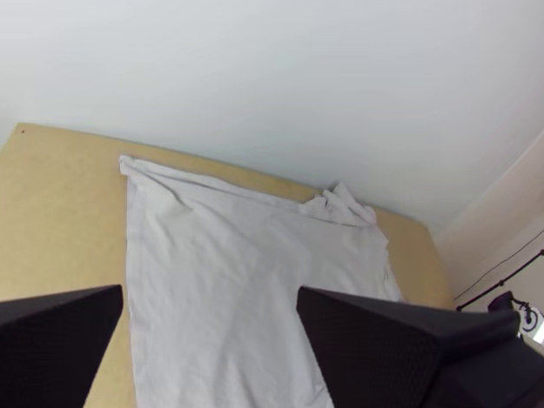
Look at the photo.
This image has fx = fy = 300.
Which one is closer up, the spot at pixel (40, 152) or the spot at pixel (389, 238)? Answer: spot at pixel (40, 152)
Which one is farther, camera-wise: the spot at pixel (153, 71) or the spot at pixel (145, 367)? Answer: spot at pixel (153, 71)
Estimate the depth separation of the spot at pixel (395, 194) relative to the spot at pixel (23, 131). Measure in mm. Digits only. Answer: 468
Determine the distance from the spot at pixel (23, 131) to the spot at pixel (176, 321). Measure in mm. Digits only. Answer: 472
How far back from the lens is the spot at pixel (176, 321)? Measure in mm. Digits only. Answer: 384
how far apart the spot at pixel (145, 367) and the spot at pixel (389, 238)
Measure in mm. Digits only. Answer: 690
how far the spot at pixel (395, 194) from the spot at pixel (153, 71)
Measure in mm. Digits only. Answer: 761
